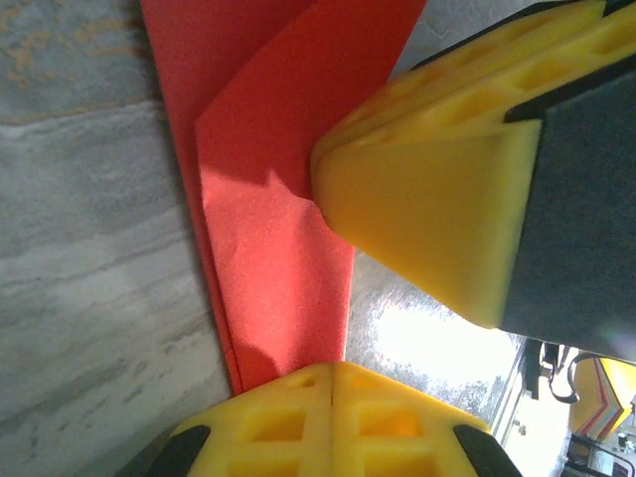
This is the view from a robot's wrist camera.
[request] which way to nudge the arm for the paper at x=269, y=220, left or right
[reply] left
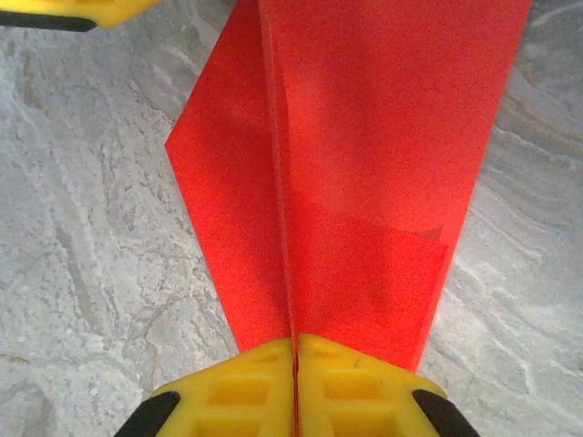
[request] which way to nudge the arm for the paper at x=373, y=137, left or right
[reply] right
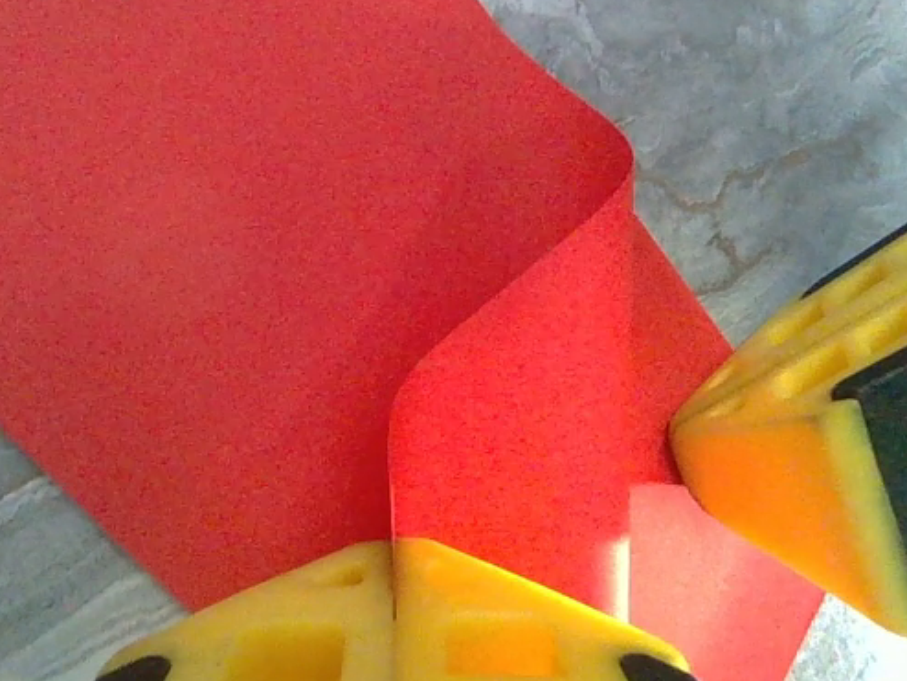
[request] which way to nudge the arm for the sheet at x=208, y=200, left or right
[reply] left
